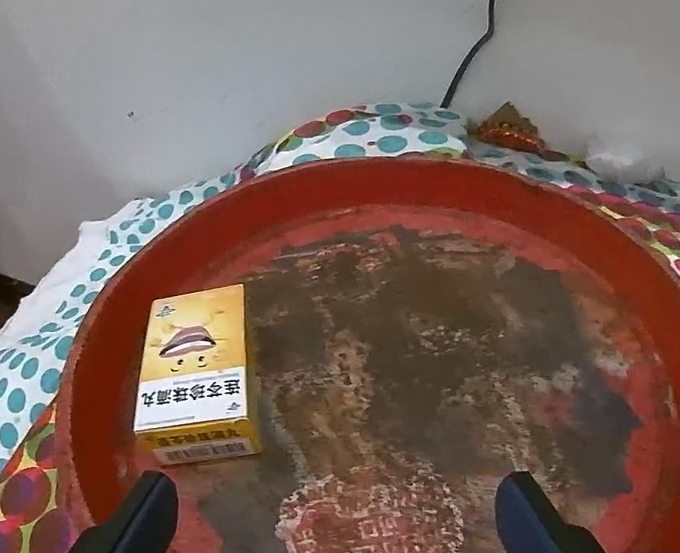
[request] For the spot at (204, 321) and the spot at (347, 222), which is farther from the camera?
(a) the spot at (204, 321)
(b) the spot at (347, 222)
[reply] (b)
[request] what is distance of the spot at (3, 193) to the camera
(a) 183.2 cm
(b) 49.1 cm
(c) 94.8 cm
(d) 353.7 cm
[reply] (c)
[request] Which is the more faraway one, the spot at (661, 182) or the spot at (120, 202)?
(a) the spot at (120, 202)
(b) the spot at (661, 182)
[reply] (a)
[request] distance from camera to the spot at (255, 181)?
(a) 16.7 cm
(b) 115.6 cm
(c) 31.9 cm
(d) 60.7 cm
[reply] (c)
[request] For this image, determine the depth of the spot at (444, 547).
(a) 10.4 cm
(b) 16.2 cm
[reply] (b)
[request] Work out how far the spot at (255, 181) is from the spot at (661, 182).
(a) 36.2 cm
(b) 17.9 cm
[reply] (a)
